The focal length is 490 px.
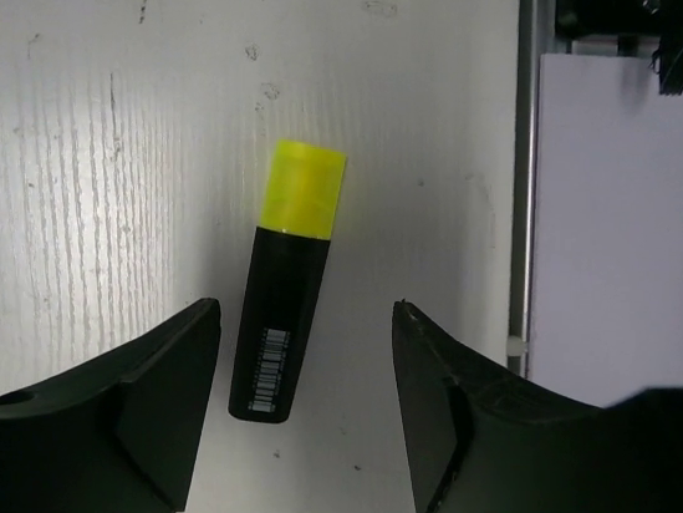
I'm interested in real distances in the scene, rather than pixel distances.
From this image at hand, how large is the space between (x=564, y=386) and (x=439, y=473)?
0.525 feet

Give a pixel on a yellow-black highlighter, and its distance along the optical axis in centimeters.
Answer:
[288, 314], 17.8 centimeters

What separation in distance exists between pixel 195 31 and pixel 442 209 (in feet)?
0.38

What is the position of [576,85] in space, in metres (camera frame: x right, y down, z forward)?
(0.097, -0.071, 0.205)

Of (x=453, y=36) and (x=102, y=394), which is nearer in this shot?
(x=102, y=394)

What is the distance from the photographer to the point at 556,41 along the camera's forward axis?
0.20 metres

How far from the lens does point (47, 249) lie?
0.555 ft

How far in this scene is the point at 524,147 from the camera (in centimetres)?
20.5

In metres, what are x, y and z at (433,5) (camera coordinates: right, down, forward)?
(0.036, -0.097, 0.190)

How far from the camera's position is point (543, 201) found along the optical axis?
0.21 m

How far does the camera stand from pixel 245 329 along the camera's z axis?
0.18 m

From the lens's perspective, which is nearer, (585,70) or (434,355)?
(434,355)

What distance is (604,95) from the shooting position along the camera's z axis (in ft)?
0.68

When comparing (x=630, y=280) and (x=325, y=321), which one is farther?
(x=630, y=280)

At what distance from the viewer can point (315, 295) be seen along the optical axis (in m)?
0.18

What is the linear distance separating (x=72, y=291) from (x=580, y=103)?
0.21 metres

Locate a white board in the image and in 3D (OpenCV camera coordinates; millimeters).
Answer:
[630,201], at (126, -24, 218)

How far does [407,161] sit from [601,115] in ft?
0.29

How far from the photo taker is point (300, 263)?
175 mm
